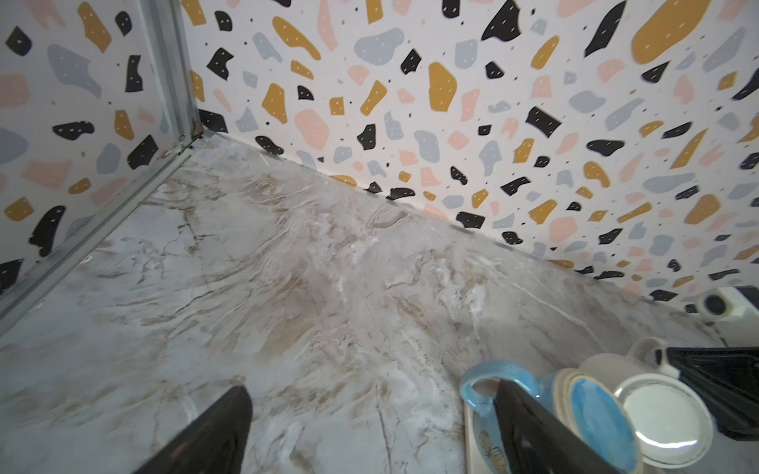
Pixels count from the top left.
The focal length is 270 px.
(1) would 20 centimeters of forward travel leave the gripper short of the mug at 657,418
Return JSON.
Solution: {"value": false}
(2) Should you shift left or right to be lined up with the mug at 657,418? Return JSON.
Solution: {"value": "right"}
